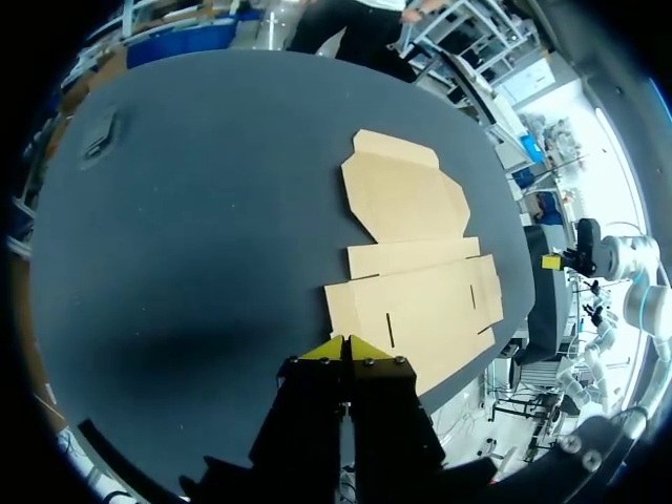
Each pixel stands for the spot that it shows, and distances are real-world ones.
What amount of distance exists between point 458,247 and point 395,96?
1.163 feet

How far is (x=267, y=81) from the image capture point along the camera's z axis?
9.93 inches

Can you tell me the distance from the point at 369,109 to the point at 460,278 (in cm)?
33.9

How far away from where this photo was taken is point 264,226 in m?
0.218

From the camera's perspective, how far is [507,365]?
118.3 cm

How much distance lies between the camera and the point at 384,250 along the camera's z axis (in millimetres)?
277

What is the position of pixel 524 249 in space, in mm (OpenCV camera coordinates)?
(574, -34, 539)

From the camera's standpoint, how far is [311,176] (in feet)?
0.832

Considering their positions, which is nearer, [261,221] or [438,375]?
[261,221]

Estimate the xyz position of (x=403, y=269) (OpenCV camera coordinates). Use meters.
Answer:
(0.077, 0.013, 0.286)

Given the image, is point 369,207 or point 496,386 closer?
point 369,207

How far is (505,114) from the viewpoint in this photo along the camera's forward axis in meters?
1.041

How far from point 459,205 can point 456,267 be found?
127 mm

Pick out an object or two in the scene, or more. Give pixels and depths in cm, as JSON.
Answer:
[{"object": "box", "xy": [415, 253], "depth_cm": 30.0}]

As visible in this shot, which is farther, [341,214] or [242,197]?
[341,214]

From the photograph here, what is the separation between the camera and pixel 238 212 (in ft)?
0.684

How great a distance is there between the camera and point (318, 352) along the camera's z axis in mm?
93

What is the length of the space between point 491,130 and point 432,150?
3.415 feet
